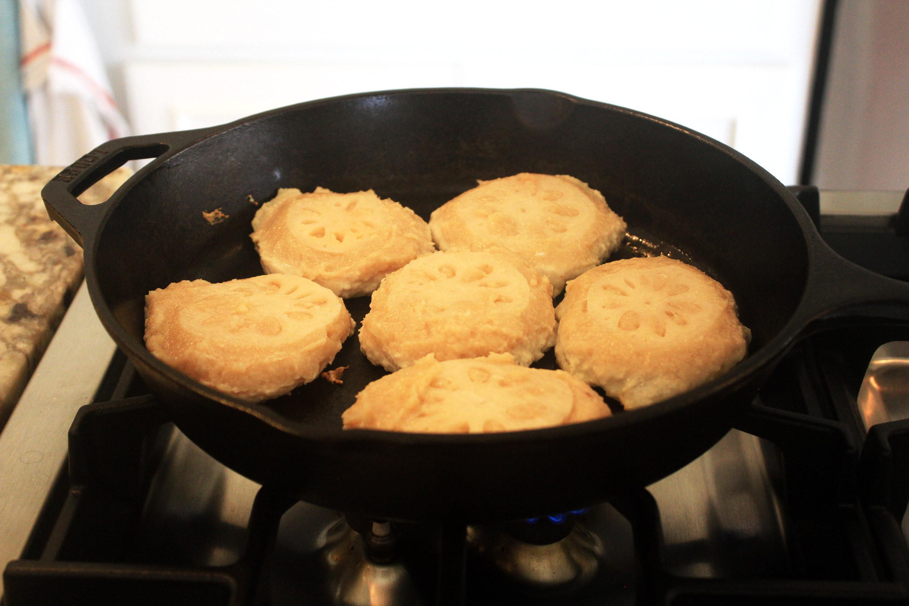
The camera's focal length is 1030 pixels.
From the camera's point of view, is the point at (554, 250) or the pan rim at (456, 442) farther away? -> That would be the point at (554, 250).
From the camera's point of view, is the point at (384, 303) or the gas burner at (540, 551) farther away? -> That would be the point at (384, 303).
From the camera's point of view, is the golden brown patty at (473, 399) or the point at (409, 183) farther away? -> That would be the point at (409, 183).
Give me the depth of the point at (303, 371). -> It's about 0.466 m away.
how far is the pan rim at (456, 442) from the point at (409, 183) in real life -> My estimate is 0.300 m.
